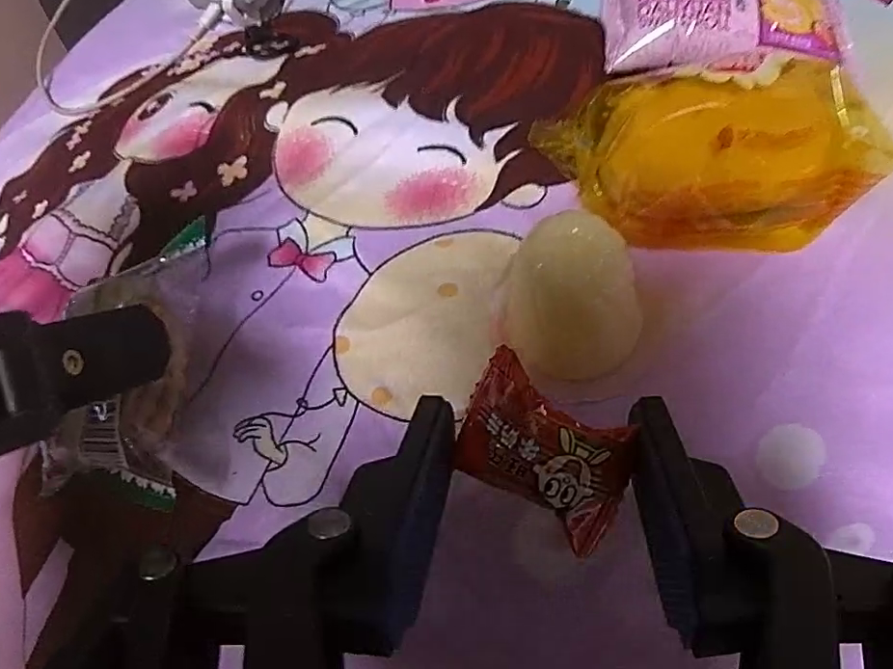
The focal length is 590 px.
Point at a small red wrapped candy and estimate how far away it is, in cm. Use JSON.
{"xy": [539, 455], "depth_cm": 10.9}
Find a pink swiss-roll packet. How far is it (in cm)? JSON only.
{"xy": [717, 12], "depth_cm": 19.8}
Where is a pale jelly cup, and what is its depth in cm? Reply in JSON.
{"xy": [573, 301], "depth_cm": 13.6}
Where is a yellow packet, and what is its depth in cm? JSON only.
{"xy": [717, 156], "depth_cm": 15.0}
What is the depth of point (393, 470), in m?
0.090
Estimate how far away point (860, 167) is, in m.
0.149
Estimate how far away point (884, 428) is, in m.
0.138
